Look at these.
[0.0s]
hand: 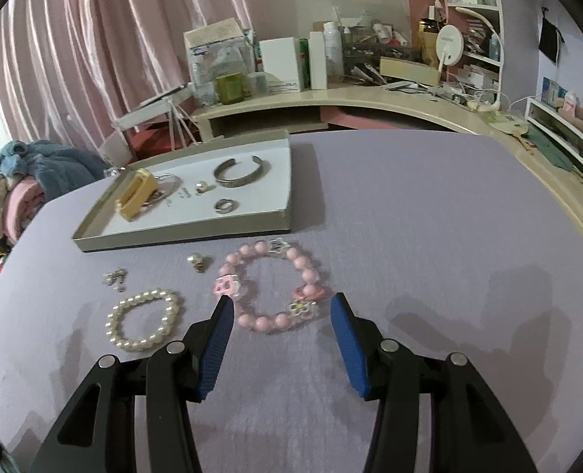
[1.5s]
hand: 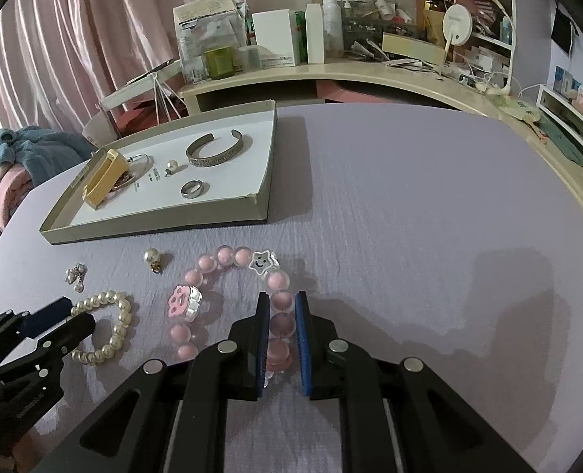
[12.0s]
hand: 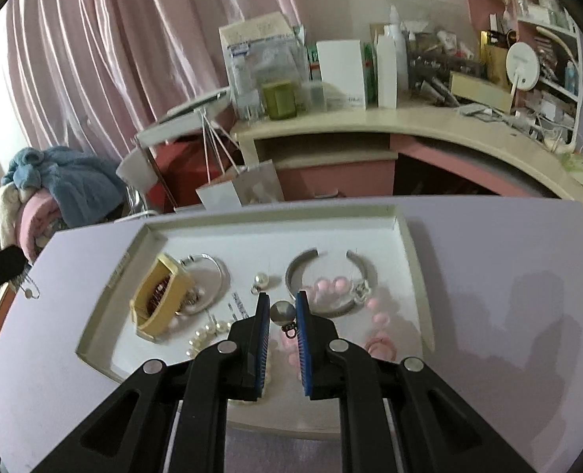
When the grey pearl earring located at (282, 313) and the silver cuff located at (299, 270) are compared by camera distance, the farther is the silver cuff.
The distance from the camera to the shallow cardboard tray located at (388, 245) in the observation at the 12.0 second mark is 21 cm.
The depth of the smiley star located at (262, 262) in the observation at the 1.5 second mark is 15 cm.
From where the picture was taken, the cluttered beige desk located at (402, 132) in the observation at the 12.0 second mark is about 46 cm away.
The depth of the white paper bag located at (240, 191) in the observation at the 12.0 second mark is 54 cm.
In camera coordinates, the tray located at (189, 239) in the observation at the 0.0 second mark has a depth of 24 cm.
